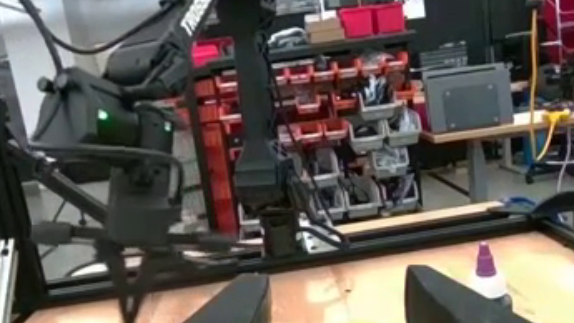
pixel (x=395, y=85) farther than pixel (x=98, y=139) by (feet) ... 6
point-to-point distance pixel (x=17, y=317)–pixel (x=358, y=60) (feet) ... 6
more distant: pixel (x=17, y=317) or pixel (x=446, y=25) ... pixel (x=446, y=25)
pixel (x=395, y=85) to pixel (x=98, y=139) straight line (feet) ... 7
